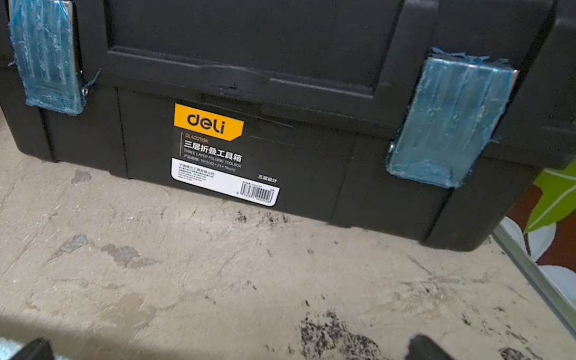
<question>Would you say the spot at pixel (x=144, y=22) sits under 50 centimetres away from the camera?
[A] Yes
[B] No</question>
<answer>[A]</answer>
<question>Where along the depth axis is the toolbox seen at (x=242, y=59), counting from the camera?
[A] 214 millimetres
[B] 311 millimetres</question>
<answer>[A]</answer>
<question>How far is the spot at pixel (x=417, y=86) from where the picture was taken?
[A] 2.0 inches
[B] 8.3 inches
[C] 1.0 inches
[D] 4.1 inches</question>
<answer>[B]</answer>
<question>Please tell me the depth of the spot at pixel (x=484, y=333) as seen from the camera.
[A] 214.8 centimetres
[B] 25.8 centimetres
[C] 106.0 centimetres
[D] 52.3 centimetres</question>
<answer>[B]</answer>
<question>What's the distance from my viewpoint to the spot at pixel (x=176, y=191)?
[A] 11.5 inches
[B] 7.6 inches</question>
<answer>[A]</answer>
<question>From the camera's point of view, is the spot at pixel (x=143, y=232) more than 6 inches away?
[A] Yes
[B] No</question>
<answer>[A]</answer>
